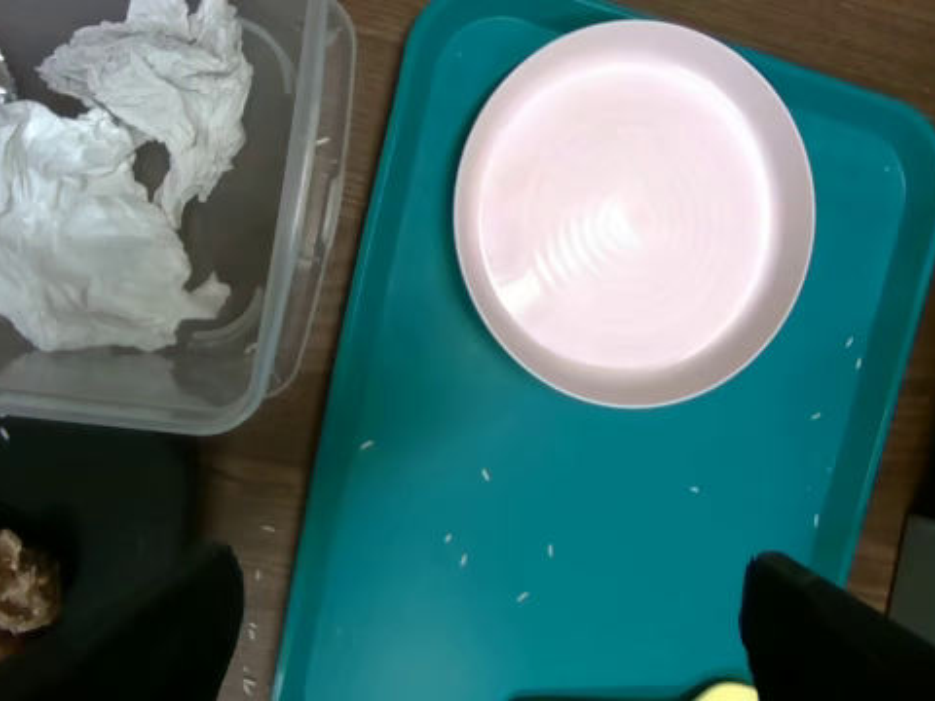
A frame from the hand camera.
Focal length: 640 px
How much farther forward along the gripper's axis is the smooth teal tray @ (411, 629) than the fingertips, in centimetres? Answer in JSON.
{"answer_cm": 16.2}
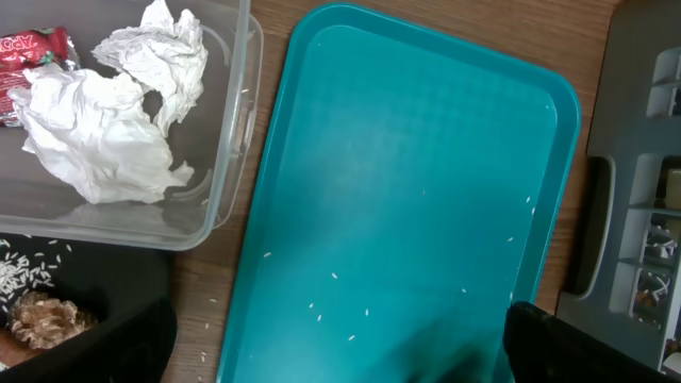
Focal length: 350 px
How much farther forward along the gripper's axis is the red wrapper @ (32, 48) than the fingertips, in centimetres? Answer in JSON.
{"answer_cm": 19.3}
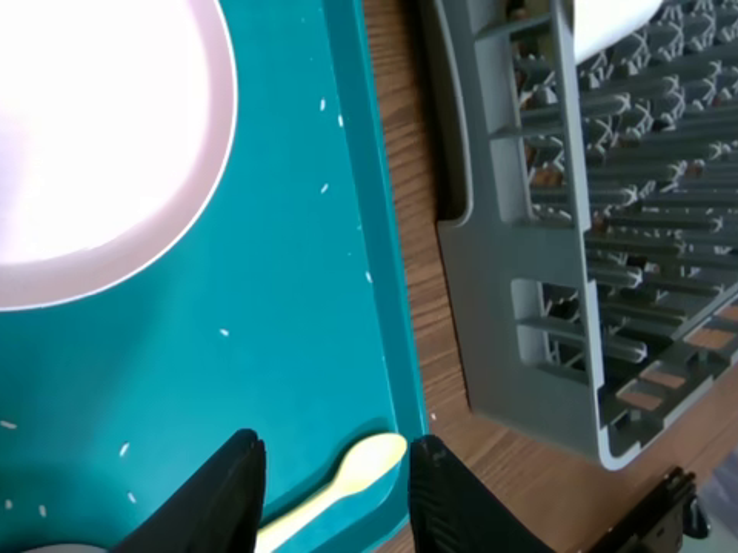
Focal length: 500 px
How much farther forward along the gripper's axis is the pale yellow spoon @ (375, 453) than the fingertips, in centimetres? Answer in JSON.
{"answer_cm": 16.9}
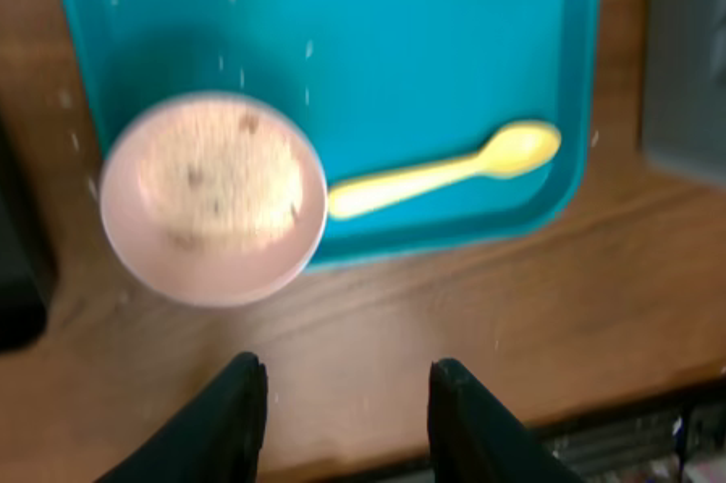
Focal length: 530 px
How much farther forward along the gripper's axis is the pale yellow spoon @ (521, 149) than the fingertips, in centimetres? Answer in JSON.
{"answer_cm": 25.4}
